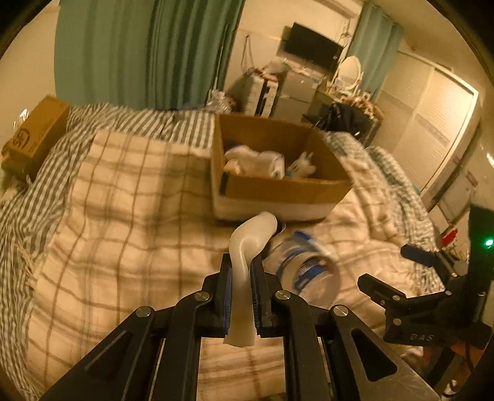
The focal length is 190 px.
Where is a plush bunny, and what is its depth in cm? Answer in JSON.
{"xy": [301, 169], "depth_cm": 35.0}
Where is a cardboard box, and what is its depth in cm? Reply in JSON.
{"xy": [239, 196], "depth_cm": 24.7}
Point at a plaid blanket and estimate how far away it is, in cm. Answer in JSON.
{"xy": [138, 237], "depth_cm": 26.2}
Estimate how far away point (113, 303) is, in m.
0.18
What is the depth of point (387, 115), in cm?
183.2
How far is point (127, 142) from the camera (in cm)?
32.6
